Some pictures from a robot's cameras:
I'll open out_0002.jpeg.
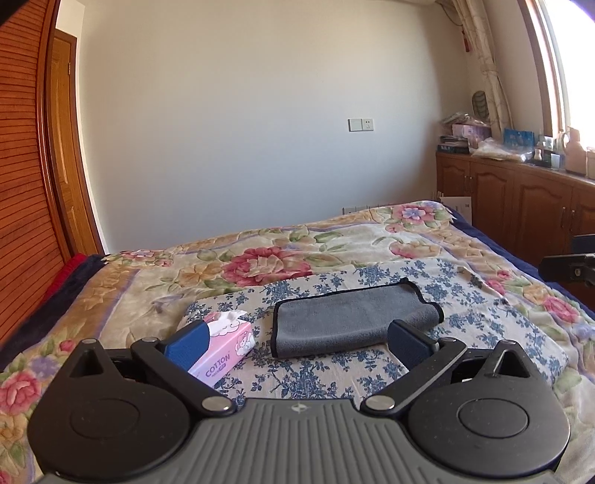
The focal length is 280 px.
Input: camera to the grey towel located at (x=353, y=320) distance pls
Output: 0.48 metres
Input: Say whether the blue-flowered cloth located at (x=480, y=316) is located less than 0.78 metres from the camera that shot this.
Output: Yes
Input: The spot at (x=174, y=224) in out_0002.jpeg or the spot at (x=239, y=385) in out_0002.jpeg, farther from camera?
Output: The spot at (x=174, y=224) in out_0002.jpeg
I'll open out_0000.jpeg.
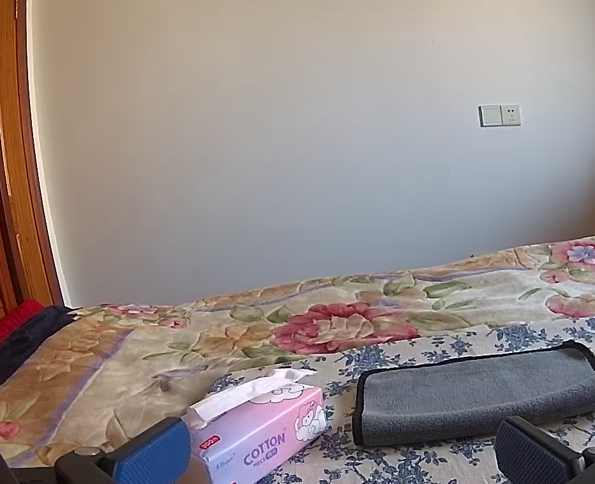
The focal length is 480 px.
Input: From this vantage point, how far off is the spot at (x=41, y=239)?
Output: 1.82 metres
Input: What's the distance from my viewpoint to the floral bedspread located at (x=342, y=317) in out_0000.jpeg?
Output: 0.91 metres
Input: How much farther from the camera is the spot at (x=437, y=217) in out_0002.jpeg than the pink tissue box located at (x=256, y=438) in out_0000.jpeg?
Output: 0.61 metres
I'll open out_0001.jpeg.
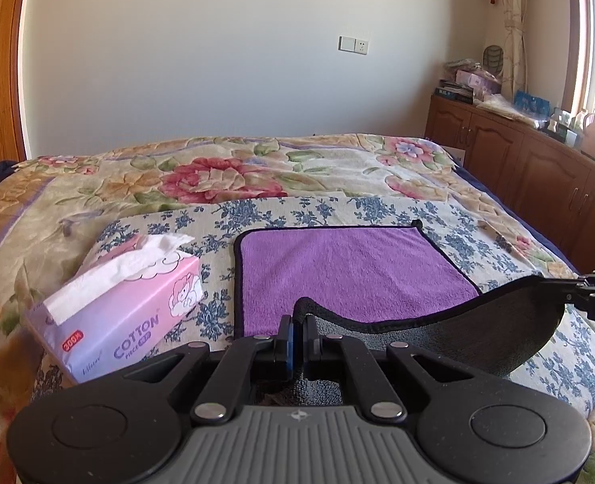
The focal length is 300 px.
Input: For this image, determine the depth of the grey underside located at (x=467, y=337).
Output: 0.19 metres
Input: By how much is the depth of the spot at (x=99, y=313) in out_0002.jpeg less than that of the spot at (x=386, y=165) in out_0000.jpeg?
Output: 1.22 metres
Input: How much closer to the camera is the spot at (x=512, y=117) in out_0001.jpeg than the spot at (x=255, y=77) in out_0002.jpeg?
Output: 0.36 metres
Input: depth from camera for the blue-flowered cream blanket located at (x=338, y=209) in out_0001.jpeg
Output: 0.49 metres
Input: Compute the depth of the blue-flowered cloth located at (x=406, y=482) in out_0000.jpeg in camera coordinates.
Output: 0.36 metres
